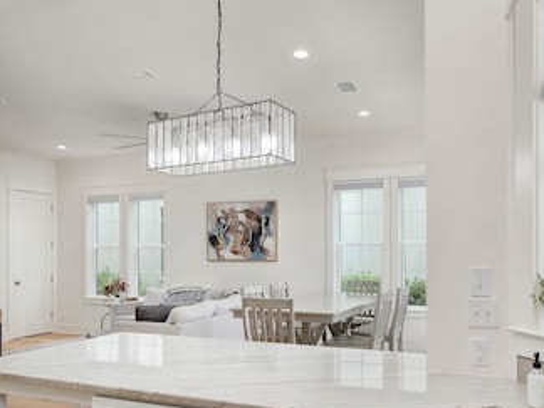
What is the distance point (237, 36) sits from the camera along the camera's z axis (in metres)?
3.74

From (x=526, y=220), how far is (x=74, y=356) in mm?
1963

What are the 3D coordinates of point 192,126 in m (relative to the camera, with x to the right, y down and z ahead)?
(-0.57, -0.55, 3.76)

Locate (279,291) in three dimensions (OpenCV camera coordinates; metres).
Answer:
(0.11, 1.07, 5.86)

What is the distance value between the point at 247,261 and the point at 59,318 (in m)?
3.61

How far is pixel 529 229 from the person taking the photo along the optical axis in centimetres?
161

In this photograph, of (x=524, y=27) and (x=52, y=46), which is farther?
(x=52, y=46)

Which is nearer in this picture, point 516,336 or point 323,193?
point 516,336

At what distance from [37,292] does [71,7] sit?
19.7 ft

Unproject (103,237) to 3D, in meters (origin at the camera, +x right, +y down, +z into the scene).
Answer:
(-2.76, 0.59, 8.47)

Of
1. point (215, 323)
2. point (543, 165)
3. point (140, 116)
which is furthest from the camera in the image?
point (140, 116)

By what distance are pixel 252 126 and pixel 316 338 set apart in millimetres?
2258

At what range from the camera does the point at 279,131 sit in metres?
3.53

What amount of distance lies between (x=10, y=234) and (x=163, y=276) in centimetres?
232

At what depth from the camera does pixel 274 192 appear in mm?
6988

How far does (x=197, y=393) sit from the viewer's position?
161cm

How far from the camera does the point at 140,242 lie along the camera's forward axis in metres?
8.16

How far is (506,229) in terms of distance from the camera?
1683 millimetres

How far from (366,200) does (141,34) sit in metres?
3.67

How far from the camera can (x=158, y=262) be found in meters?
7.96

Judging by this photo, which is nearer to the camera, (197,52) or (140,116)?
(197,52)

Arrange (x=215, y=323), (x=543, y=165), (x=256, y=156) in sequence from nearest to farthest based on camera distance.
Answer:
(x=543, y=165) → (x=256, y=156) → (x=215, y=323)

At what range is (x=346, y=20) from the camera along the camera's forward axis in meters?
3.43
